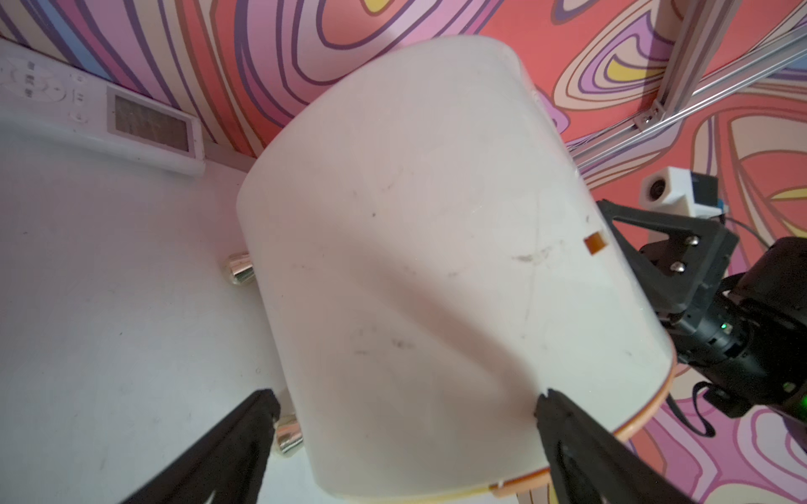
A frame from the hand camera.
Relative to my fingers, the white remote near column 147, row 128 is on my left.
The axial distance from the jaws to the white remote is 6.2 inches.
In the eye-in-hand camera, the up/down gap between the gripper's aim and the white remote is 2.6 inches up.
